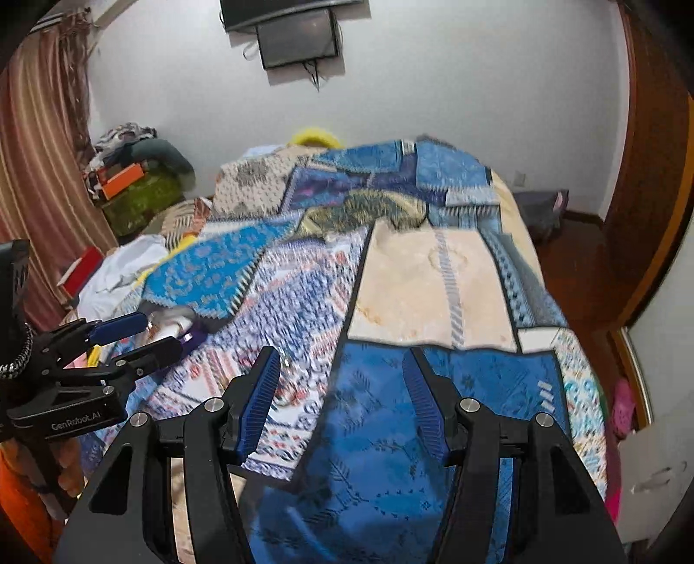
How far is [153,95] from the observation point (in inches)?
43.65

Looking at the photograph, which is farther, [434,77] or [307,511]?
[434,77]

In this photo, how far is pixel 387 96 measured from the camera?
111.7 cm

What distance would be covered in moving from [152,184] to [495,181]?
1777mm

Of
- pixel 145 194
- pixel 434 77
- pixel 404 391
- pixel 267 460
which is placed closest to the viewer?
pixel 267 460

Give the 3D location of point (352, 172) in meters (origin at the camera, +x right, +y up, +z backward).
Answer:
(0.041, 0.317, -0.696)

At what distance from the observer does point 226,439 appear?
0.212 feet

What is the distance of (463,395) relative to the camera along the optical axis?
6.70 inches

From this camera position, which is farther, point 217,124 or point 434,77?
point 217,124

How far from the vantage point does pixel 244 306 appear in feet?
1.096

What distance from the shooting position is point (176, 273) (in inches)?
15.24

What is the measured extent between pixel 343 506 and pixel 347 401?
3.18 inches

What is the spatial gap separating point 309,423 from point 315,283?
144mm

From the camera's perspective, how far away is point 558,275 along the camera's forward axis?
1.058m

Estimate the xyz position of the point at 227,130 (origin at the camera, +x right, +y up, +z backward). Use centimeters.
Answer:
(-67.4, 94.9, -132.9)

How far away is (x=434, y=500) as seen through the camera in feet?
0.376

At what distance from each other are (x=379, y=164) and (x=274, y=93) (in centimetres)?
95.4
